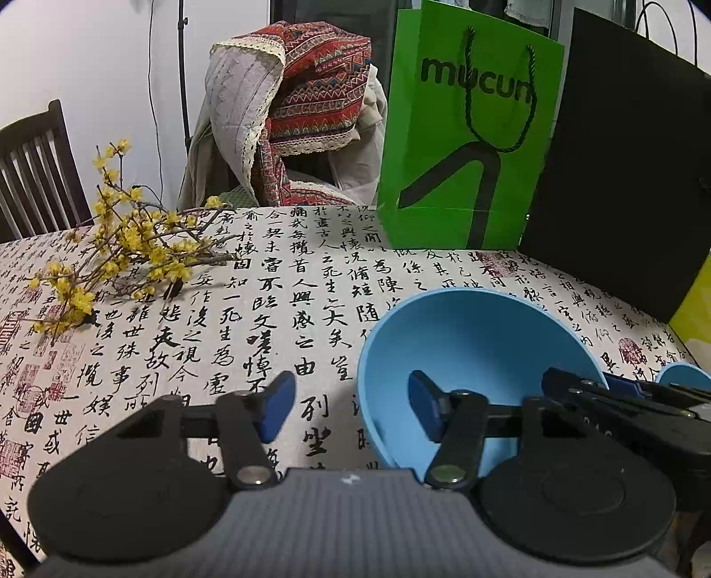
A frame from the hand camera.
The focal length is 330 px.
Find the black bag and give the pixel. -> (622, 178)
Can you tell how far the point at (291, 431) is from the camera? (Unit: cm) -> 21.1 cm
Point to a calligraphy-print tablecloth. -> (267, 289)
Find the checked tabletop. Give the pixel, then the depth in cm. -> The camera can't see the checked tabletop from here.
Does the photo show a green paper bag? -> yes
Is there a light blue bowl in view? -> yes
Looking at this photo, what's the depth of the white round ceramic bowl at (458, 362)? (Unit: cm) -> I can't tell, because I don't see any white round ceramic bowl.
